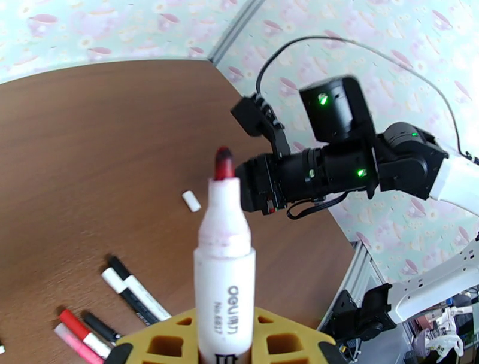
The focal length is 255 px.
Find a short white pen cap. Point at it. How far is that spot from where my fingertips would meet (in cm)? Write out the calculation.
Where the fingertips would meet: pixel (234, 313), depth ≈ 9.0 cm
Short white pen cap: pixel (191, 200), depth ≈ 38.8 cm
Ahead = object depth − fingertip depth = 38.8 − 9.0 = 29.8 cm
Right of the fingertips ≈ -5.8 cm
Down from the fingertips ≈ -3.1 cm
Distance = √(ahead² + right² + down²) = √(29.8² + (-5.8)² + (-3.1)²) = 30.5 cm
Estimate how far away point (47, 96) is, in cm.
33.5
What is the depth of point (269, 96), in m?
0.70
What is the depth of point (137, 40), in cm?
50.8
